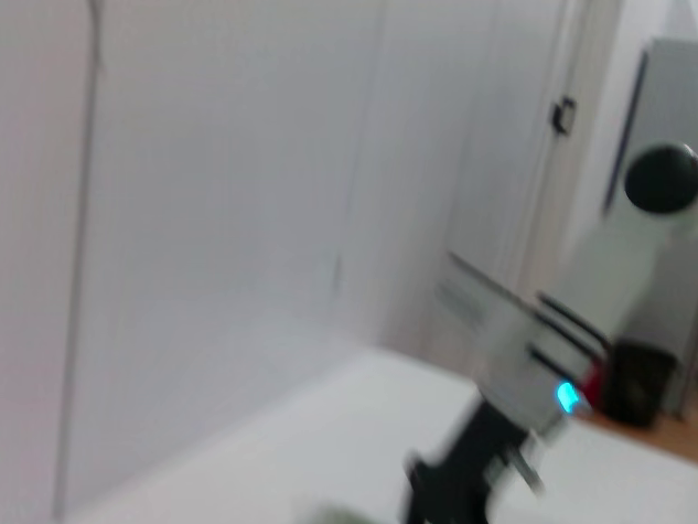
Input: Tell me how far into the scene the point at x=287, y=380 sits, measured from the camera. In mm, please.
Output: 725 mm
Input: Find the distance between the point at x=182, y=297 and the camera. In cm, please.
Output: 55.0 cm
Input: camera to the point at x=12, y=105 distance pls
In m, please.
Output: 0.388 m
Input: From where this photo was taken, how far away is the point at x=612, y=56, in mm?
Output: 1368 mm
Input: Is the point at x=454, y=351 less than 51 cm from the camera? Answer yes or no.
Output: no
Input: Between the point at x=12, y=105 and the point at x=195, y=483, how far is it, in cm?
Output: 37.7 cm
